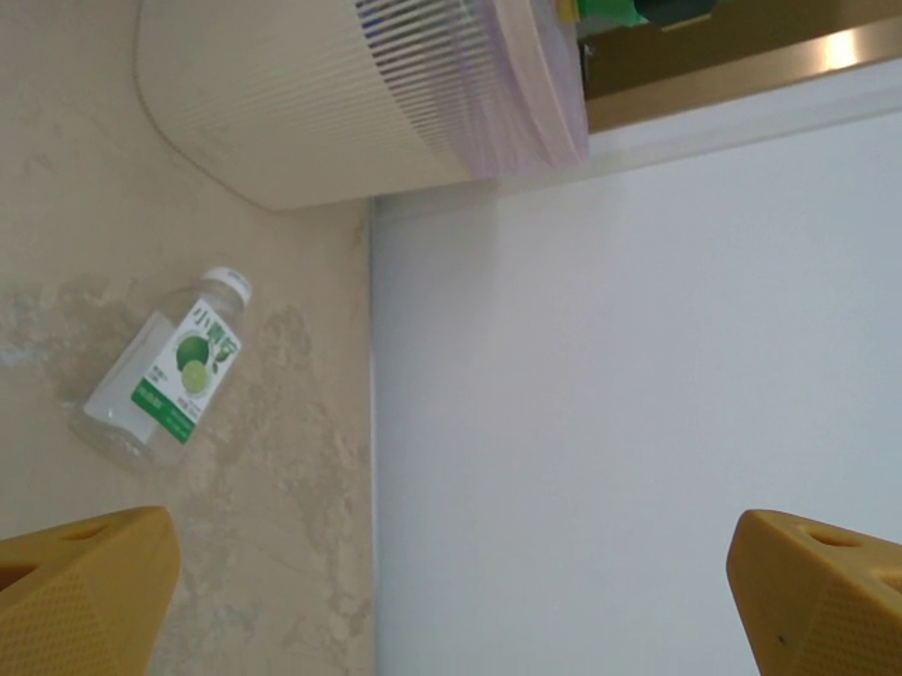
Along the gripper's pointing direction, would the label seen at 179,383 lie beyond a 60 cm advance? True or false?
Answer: False
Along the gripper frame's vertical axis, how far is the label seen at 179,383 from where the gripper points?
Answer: Down: 12.5 cm
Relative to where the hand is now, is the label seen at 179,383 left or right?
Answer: left
